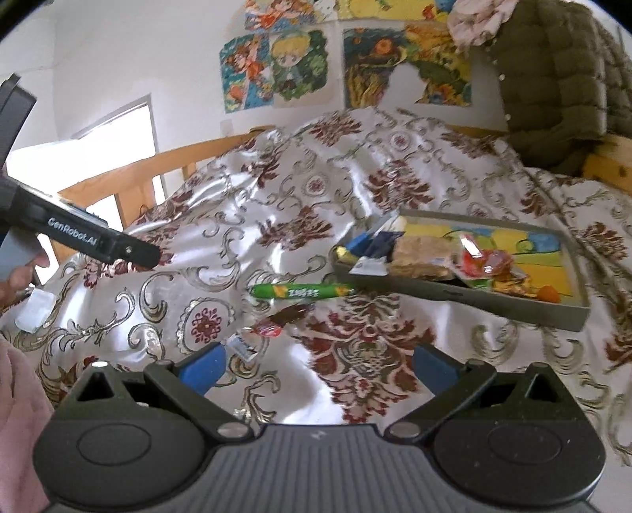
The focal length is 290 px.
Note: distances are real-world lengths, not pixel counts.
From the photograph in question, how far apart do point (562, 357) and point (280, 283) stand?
36.8 centimetres

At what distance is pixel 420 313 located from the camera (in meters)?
0.326

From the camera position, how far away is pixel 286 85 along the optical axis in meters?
1.059

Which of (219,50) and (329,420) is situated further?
(219,50)

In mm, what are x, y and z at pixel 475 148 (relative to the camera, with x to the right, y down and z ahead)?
(430, -347, 670)

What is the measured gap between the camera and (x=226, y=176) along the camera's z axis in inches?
24.82

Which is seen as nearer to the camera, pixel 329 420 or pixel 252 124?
pixel 329 420

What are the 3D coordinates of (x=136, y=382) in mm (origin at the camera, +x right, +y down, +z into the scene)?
(-55, 33, 71)

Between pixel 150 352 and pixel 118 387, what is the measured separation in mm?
264

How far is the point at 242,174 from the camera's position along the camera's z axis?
0.663 m

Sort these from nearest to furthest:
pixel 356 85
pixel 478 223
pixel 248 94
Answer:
1. pixel 478 223
2. pixel 356 85
3. pixel 248 94

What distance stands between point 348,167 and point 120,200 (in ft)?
1.736

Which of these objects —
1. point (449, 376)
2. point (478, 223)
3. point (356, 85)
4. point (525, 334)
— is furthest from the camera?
point (356, 85)

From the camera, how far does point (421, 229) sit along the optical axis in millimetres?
539

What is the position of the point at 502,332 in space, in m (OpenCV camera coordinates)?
(0.198, 0.062, 0.268)

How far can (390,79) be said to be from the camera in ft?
3.163

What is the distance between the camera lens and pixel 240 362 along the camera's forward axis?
28.3cm

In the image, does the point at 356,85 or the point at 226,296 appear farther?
the point at 356,85

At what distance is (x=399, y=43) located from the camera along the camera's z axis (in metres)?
0.872

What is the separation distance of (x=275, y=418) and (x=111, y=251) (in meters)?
0.171

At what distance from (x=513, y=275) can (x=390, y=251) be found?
0.570ft

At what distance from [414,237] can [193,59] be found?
1410mm

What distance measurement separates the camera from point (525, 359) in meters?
0.241
